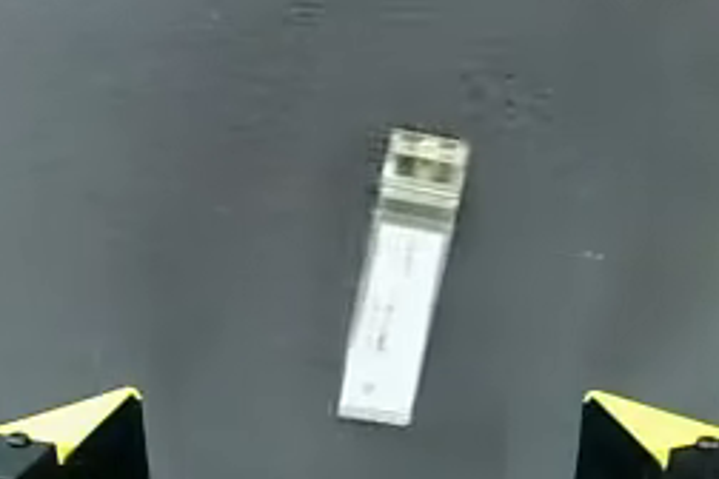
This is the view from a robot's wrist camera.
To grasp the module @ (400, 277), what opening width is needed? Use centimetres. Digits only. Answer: 1.5
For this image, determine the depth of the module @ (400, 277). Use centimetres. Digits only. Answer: 11.1
